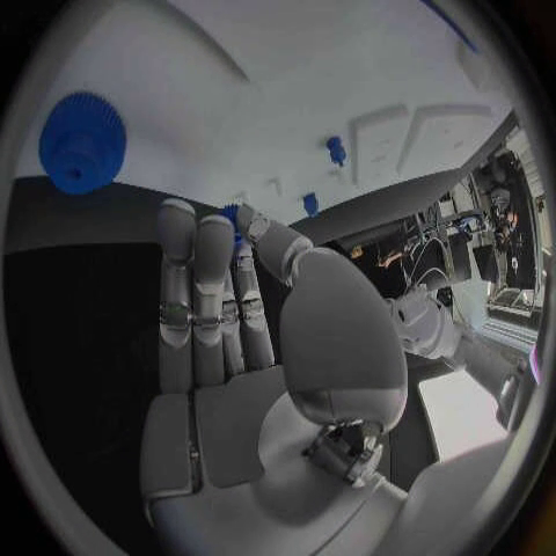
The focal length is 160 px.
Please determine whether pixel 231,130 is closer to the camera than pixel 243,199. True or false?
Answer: true
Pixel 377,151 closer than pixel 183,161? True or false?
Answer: false
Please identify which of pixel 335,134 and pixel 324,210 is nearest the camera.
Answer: pixel 335,134
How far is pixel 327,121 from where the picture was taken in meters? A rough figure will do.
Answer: 0.09
